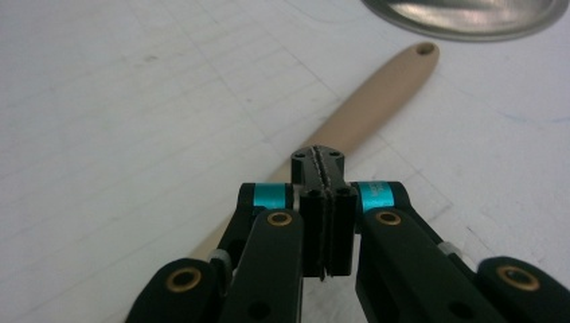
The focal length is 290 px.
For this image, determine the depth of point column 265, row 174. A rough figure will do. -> The z-distance from the camera to point column 265, row 174 is 14 cm.
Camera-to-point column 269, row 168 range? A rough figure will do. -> The distance between the camera and point column 269, row 168 comes out to 14 cm.
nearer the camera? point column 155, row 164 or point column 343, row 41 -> From the camera's viewpoint, the closer of point column 155, row 164 and point column 343, row 41 is point column 155, row 164.
